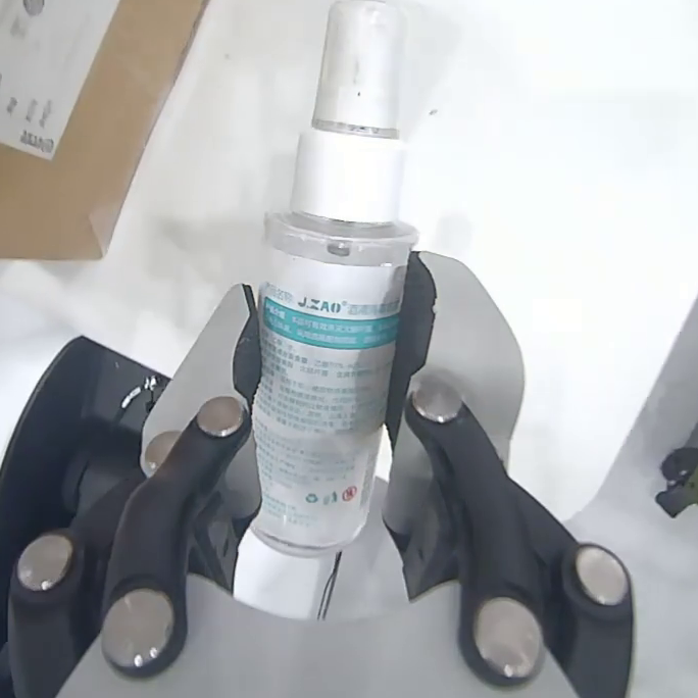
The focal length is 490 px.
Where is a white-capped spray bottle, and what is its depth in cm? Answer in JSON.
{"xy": [337, 257], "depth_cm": 10.7}
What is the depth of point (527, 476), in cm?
26.5
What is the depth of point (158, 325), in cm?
30.4
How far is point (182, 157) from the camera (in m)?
0.291
